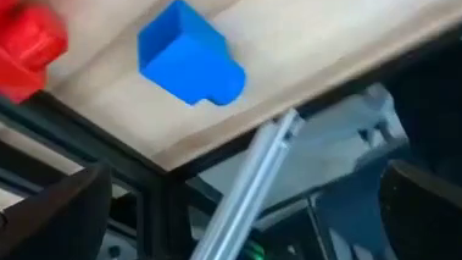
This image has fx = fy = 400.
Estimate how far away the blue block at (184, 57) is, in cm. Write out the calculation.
True size ≈ 6.1 cm
Edge pixels: (150, 23), (230, 103)
Apparent size = √((230 - 150)² + (103 - 23)²) = 113 px
Depth = focal length · true size / apparent size = 400 · 6.1 / 113 = 21.6 cm
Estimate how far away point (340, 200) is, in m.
1.075
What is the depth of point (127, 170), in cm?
27.7
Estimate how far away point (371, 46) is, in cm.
24.5
